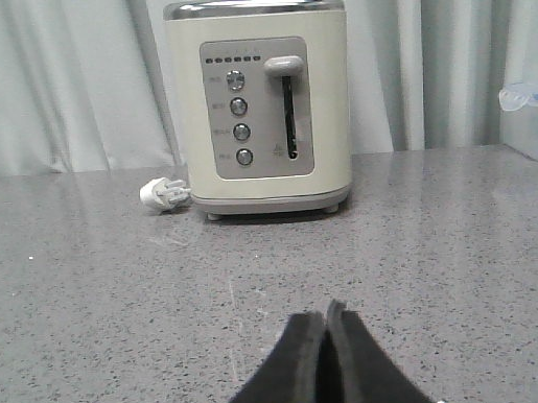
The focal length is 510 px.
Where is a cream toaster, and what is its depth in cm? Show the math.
Position in the image: (260, 65)
Endpoints: (182, 111), (347, 101)
Size in pixels = √((347 - 182)² + (111 - 101)²) = 165 px
Actual size ≈ 13.8 cm
Depth = focal length · actual size / size in pixels = 510 · 13.8 / 165 = 42.7 cm
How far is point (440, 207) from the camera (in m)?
0.470
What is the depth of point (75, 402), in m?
0.247
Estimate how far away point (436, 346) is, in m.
0.270
